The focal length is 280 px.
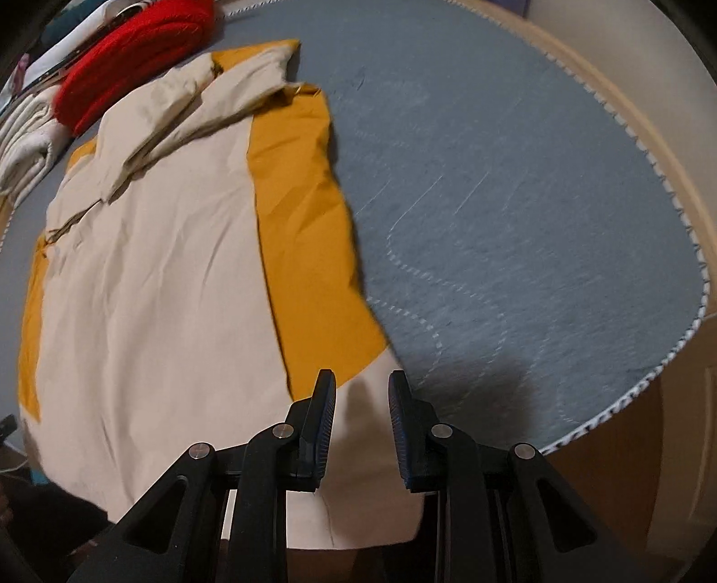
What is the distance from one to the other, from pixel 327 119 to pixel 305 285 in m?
0.18

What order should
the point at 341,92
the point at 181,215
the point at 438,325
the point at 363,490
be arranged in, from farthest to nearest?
1. the point at 341,92
2. the point at 181,215
3. the point at 438,325
4. the point at 363,490

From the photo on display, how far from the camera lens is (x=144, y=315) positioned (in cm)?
17.8

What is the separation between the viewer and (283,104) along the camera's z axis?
0.25 meters

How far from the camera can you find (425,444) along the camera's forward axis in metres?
0.07

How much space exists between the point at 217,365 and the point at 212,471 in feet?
0.37

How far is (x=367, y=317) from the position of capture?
0.16m

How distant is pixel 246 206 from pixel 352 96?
0.18 m

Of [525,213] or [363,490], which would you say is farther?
[525,213]

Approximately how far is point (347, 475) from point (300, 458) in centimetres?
8.1

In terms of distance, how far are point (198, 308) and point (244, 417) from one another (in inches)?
3.27

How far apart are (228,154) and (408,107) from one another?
0.19 metres

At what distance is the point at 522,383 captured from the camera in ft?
0.52

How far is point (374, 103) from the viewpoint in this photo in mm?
254

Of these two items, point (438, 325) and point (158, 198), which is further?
point (158, 198)

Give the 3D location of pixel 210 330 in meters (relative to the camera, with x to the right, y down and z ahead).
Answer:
(-0.101, 0.026, 0.170)

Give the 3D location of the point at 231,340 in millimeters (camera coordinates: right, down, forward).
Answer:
(-82, 31, 167)

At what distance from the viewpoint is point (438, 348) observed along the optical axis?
17.0 centimetres

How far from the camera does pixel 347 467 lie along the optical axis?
132 mm

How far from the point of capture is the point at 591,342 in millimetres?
160

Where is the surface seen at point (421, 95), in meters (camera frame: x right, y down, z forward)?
(0.070, -0.223, 0.255)

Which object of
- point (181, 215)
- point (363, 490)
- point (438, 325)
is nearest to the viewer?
point (363, 490)

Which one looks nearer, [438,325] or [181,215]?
[438,325]
